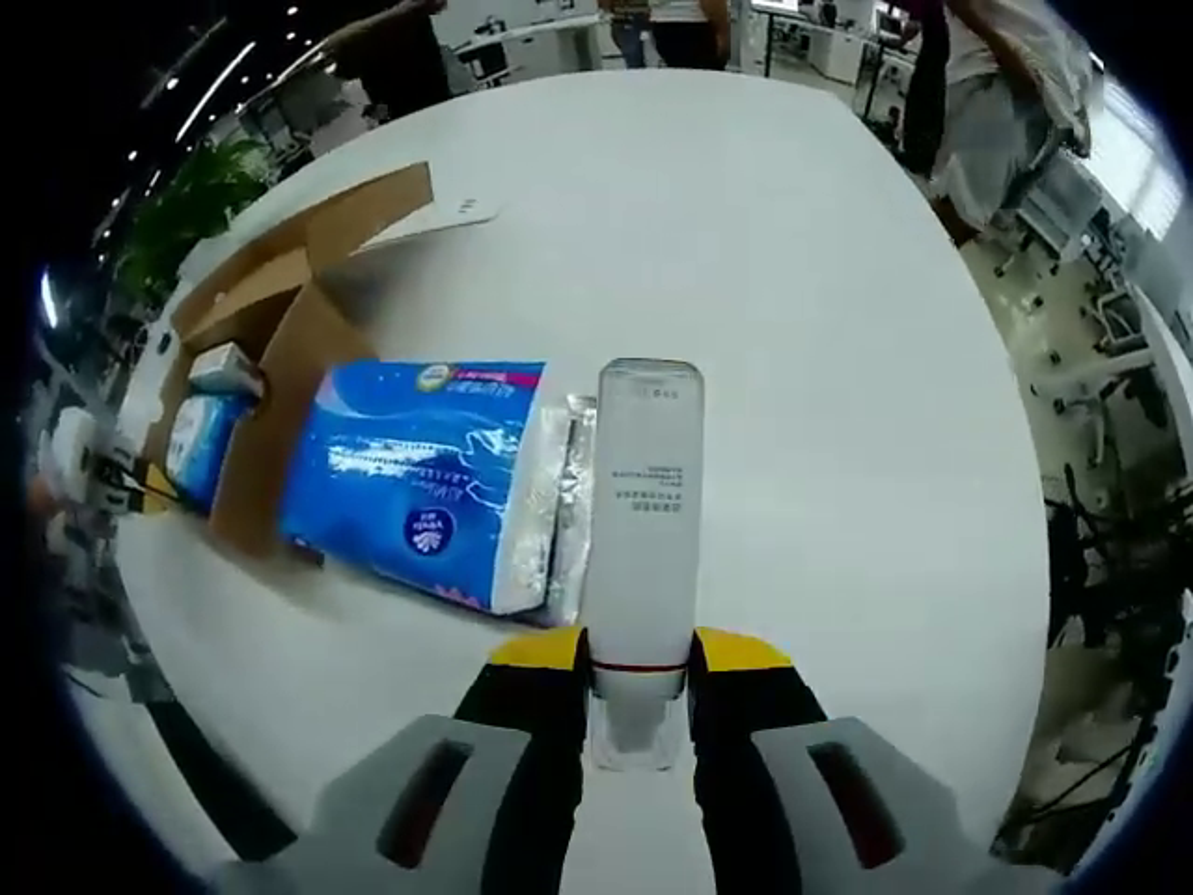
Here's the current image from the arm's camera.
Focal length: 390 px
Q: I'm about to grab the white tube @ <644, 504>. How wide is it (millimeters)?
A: around 27 millimeters
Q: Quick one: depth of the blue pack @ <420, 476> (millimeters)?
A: around 128 millimeters
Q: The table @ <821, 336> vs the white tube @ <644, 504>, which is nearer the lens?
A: the white tube
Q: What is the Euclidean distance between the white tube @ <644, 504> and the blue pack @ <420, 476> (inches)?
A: around 3.3 inches
